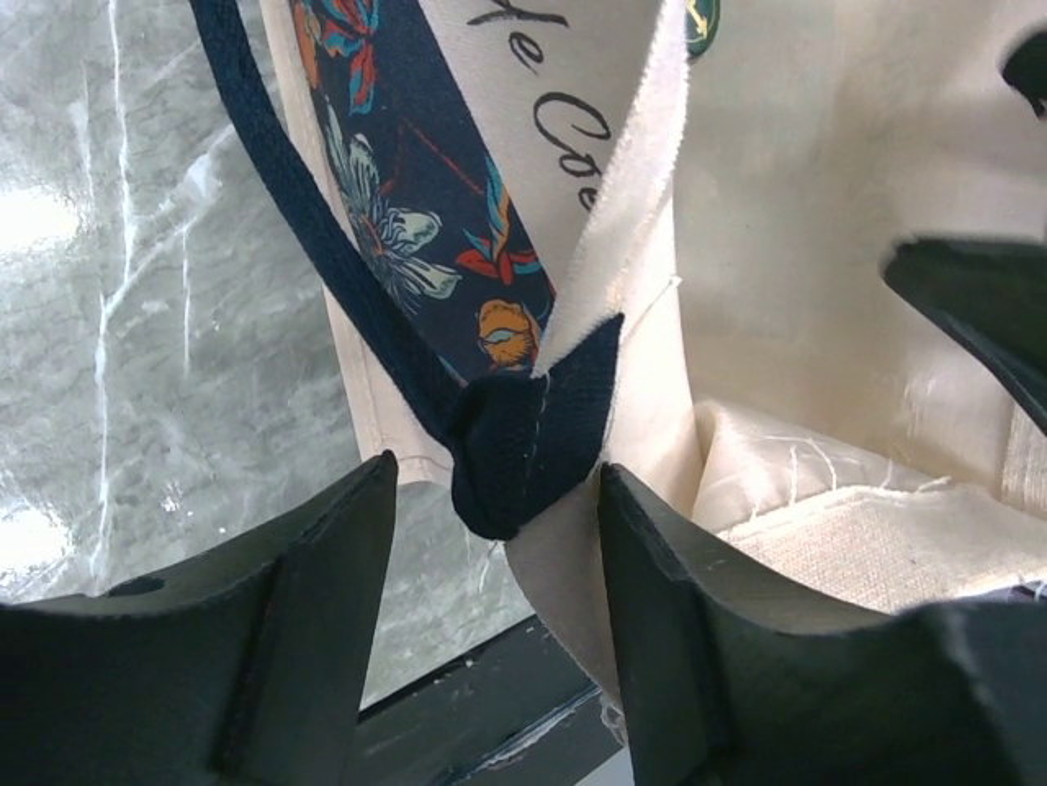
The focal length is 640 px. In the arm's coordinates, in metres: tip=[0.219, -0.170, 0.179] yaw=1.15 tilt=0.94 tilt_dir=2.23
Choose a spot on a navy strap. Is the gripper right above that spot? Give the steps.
Navy strap: at (532, 439)
Spot straight below the gripper: (495, 473)
Error right in the image ≈ -0.009 m, ignoring height (the point only appears right of the landing spot because of the viewpoint)
Error up in the image ≈ 0.012 m
Image right, in the arm's axes = (cos(yaw), sin(yaw)) = (cos(1.15), sin(1.15)) = (0.408, 0.913)
Image up, in the arm's axes = (-sin(yaw), cos(yaw)) = (-0.913, 0.408)
Move = error right × image right + error up × image up = -0.009 × (0.408, 0.913) + 0.012 × (-0.913, 0.408) = (-0.015, -0.003) m
New position = tip + move = (0.219, -0.170) + (-0.015, -0.003) = (0.204, -0.173) m
Distance to move = √((-0.015)² + (-0.003)²) = 0.015 m
Lined up (within 0.02 m)? 0.015 < 0.02, so yes
